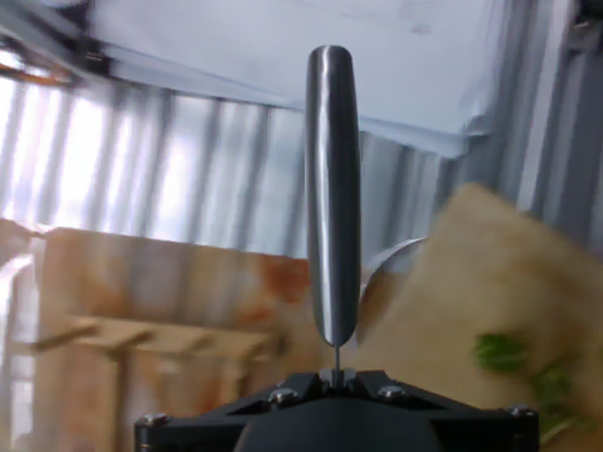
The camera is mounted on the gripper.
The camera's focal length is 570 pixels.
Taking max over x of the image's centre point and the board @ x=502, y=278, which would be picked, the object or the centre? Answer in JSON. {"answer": "the object"}
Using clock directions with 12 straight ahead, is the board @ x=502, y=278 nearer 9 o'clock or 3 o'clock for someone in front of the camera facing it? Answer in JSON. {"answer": "9 o'clock"}
